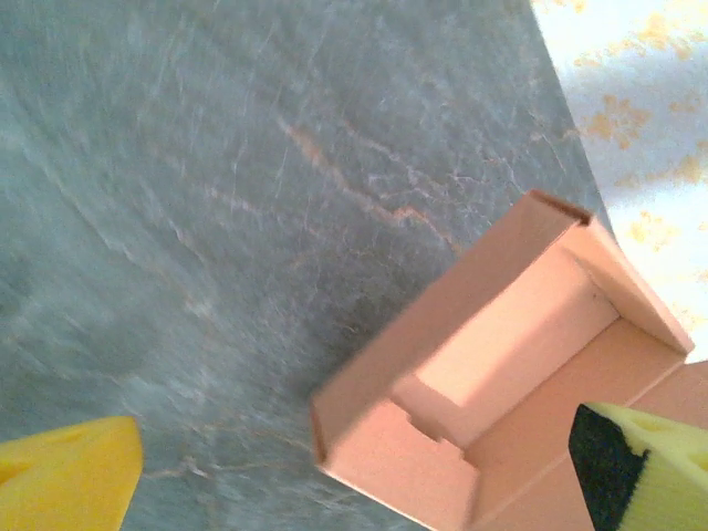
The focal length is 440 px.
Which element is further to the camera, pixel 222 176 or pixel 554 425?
pixel 554 425

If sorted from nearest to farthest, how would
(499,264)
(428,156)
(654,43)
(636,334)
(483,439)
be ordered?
(499,264)
(636,334)
(483,439)
(428,156)
(654,43)

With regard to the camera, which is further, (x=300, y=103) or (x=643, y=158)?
(x=643, y=158)

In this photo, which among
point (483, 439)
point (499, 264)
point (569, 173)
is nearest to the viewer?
point (499, 264)

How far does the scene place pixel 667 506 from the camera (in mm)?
65

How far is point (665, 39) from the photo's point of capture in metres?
0.37

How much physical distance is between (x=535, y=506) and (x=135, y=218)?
0.23 metres

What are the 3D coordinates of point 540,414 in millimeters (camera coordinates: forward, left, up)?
(235, -104, -80)

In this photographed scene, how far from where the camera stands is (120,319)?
17.2 cm

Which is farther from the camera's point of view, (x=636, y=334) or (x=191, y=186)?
(x=636, y=334)

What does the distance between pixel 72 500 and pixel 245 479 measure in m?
0.15

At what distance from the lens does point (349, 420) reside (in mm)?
188

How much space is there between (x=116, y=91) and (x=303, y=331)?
13.7cm

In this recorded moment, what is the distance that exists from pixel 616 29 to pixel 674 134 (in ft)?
0.38

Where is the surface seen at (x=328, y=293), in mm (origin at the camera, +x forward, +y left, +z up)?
(239, 11, -15)

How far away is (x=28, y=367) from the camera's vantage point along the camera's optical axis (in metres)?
0.15

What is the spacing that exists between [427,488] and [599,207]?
0.41m

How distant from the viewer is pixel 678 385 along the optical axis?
19.9cm

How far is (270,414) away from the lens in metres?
0.21

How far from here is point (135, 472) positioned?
0.303 ft

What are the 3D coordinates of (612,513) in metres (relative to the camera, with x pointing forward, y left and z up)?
(0.078, -0.047, -0.045)

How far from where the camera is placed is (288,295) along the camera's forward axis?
0.730 feet

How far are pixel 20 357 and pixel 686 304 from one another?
2.150ft
